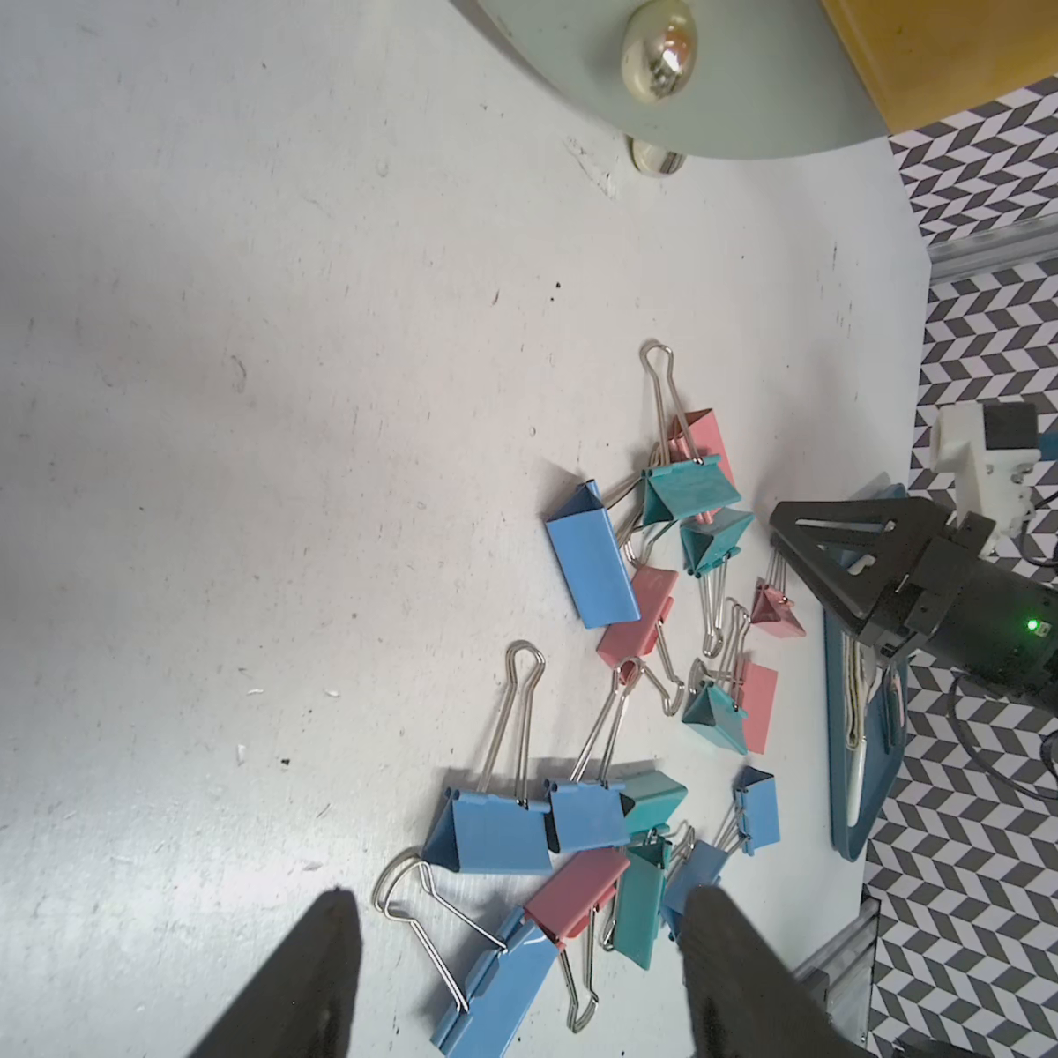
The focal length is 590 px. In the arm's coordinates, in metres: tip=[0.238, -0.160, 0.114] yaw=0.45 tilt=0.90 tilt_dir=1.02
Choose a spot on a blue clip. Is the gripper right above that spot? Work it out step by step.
Blue clip: at (580, 526)
Spot straight below the gripper: (237, 755)
Offset right in the image ≈ 0.130 m
Offset up in the image ≈ 0.060 m
Image right, in the arm's axes = (cos(yaw), sin(yaw)) = (cos(0.45), sin(0.45)) = (0.900, 0.435)
Image up, in the arm's axes = (-sin(yaw), cos(yaw)) = (-0.435, 0.900)
Move = offset right × image right + offset up × image up = 0.130 × (0.900, 0.435) + 0.060 × (-0.435, 0.900) = (0.091, 0.111) m
Goal = tip + move = (0.238, -0.160) + (0.091, 0.111) = (0.329, -0.049) m
Distance to move = √(0.091² + 0.111²) = 0.144 m
Lined up (within 0.02 m)? 0.144 ≥ 0.02, so no
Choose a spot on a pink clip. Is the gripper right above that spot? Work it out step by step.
Pink clip: at (580, 887)
Spot straight below the gripper: (237, 755)
Offset right in the image ≈ 0.144 m
Offset up in the image ≈ -0.086 m
Image right, in the arm's axes = (cos(yaw), sin(yaw)) = (cos(0.45), sin(0.45)) = (0.900, 0.435)
Image up, in the arm's axes = (-sin(yaw), cos(yaw)) = (-0.435, 0.900)
Move = offset right × image right + offset up × image up = 0.144 × (0.900, 0.435) + (-0.086) × (-0.435, 0.900) = (0.167, -0.015) m
Goal = tip + move = (0.238, -0.160) + (0.167, -0.015) = (0.405, -0.175) m
Distance to move = √(0.167² + (-0.015)²) = 0.168 m
Lined up (within 0.02 m)? 0.168 ≥ 0.02, so no
